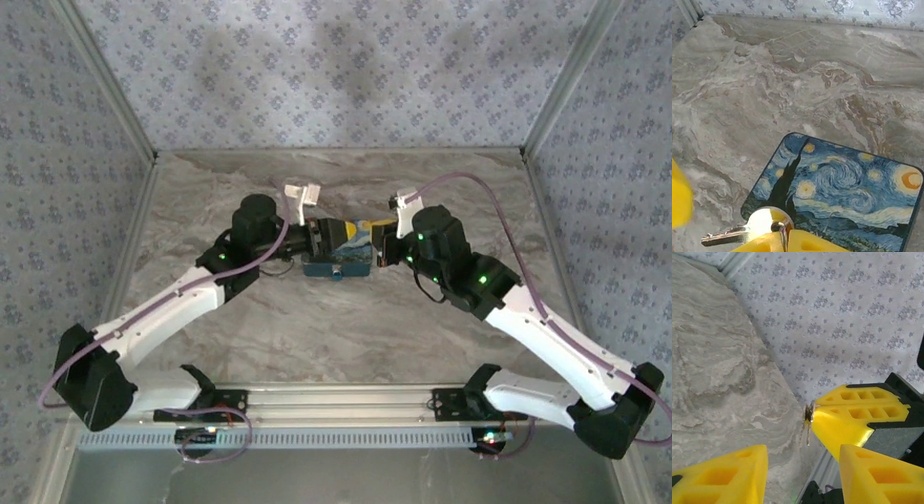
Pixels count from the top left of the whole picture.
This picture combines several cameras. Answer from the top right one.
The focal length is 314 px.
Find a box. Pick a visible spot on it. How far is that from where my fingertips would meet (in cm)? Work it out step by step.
Where the fingertips would meet: pixel (785, 249), depth ~ 9.3 cm
Box: pixel (845, 198), depth ~ 33.0 cm
Forward = object depth - fingertip depth = 33.0 - 9.3 = 23.7 cm
Right of the fingertips ~ 6.6 cm
Down from the fingertips ~ 3.7 cm
Straight-line distance = sqrt(forward**2 + right**2 + down**2) = sqrt(23.7**2 + 6.6**2 + 3.7**2) = 24.9 cm
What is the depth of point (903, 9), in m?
0.570
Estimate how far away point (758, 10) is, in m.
0.757
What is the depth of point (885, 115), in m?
0.473
